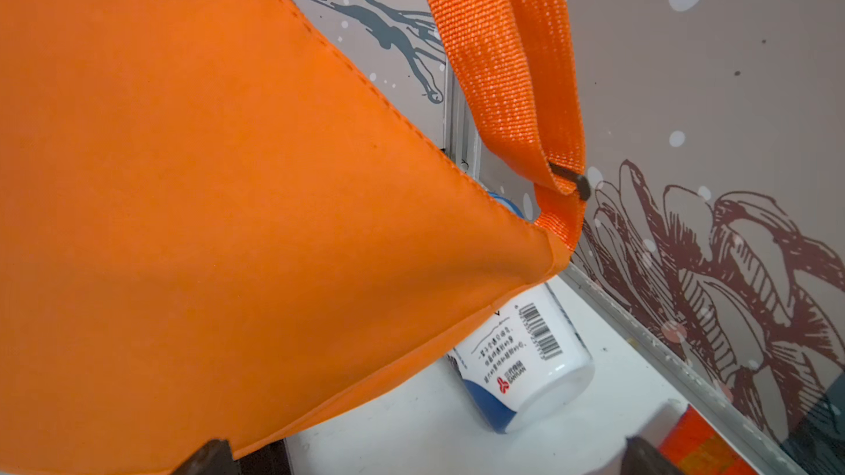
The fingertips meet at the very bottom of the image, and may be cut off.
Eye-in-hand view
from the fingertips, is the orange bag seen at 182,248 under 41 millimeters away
No.
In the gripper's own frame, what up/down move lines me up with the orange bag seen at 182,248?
Up 38 millimeters.
